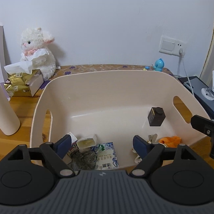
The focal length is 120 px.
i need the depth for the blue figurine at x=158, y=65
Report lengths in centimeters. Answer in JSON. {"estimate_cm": 51.2}
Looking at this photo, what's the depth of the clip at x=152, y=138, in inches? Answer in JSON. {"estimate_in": 10.5}
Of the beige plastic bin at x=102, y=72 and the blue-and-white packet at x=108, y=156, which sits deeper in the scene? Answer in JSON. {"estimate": "beige plastic bin"}
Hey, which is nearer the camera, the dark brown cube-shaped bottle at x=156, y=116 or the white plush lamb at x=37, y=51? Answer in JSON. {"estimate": "dark brown cube-shaped bottle"}
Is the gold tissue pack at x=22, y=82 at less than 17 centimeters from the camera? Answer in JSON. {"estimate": false}
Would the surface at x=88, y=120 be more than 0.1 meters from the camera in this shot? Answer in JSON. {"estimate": true}
